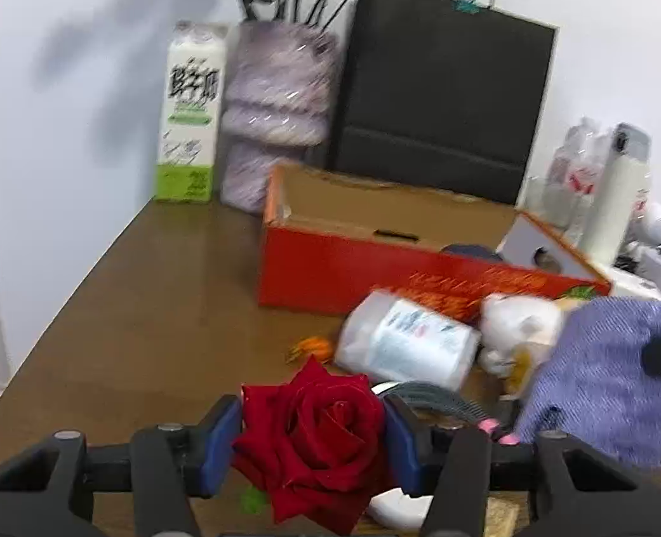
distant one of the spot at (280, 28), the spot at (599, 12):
spot at (599, 12)
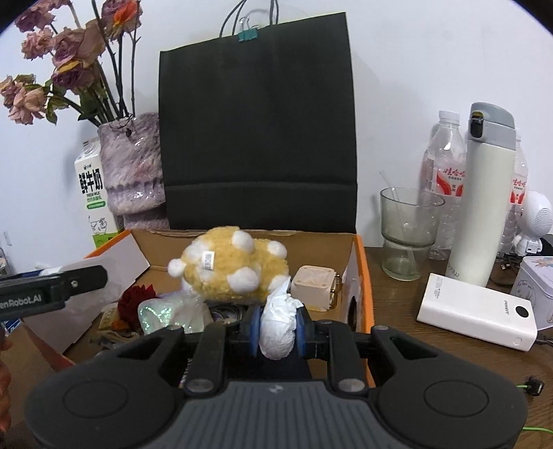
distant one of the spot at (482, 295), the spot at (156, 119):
spot at (156, 119)
